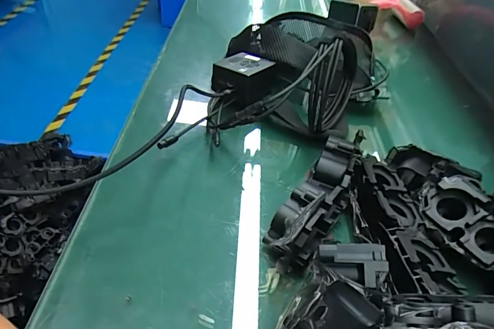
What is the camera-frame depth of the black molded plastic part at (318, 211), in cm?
38.2
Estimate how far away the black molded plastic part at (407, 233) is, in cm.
34.7
